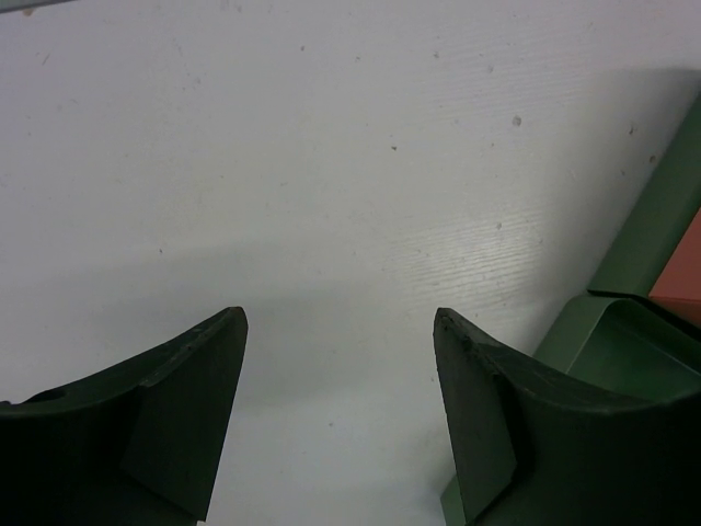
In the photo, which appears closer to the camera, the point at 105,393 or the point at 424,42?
the point at 105,393

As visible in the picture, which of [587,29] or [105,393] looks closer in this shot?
[105,393]

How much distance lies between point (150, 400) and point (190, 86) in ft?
1.088

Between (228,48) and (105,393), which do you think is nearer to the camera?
(105,393)

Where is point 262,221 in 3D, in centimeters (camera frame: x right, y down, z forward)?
(-7.3, -3.8, 34.3)

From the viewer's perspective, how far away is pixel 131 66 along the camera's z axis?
35.1 centimetres

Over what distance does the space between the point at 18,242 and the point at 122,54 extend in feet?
0.589

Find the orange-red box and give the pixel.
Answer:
(685,258)

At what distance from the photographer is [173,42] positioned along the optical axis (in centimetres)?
34.9

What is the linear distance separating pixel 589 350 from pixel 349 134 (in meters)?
0.250

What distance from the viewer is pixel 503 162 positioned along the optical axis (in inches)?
13.12

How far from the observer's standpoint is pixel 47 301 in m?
0.352

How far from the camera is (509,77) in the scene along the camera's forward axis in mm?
334

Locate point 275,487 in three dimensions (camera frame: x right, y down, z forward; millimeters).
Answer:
(-62, 174, 340)

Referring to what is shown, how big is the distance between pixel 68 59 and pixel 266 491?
391 millimetres

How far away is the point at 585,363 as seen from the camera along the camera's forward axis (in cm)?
32.5

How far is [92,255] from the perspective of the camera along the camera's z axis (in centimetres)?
35.0

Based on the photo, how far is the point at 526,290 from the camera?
1.086ft
